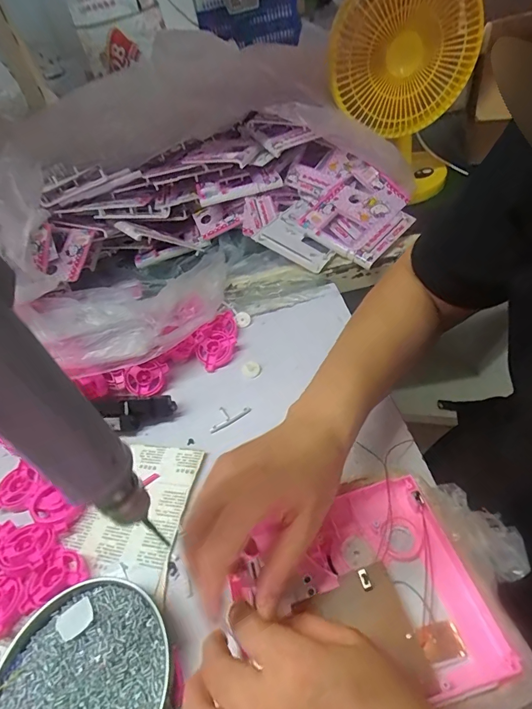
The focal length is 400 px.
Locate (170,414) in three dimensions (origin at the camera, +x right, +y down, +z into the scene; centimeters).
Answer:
(-11.1, 6.9, 46.2)

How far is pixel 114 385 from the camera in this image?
1.668 feet

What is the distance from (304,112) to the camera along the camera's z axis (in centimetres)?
60.8

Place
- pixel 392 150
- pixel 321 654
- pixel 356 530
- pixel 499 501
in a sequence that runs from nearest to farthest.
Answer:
pixel 321 654 → pixel 356 530 → pixel 499 501 → pixel 392 150

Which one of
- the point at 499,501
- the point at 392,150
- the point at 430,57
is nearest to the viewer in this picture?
the point at 499,501

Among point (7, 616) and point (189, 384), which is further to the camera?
point (189, 384)

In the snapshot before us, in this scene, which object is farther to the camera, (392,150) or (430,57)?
(392,150)

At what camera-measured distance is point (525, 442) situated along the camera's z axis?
394 mm

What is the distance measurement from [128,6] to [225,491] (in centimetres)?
185.1

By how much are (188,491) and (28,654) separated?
0.167 metres

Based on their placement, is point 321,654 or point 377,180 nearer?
point 321,654

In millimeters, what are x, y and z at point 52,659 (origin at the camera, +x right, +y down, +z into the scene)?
(-161, 229, 299)

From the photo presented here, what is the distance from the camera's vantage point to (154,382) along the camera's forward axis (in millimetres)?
492

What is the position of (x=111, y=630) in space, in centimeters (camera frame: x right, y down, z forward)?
(-12.0, 21.4, 30.9)

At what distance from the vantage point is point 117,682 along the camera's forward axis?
29.2 cm

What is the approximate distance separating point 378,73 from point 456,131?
28.3 cm

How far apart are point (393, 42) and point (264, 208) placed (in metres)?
0.288

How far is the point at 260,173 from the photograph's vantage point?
67.9 centimetres

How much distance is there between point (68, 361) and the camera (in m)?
0.454

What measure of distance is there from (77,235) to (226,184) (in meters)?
0.262

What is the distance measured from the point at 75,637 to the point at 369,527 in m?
0.244

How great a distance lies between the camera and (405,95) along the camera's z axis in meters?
0.615

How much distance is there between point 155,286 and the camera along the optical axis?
0.632 m
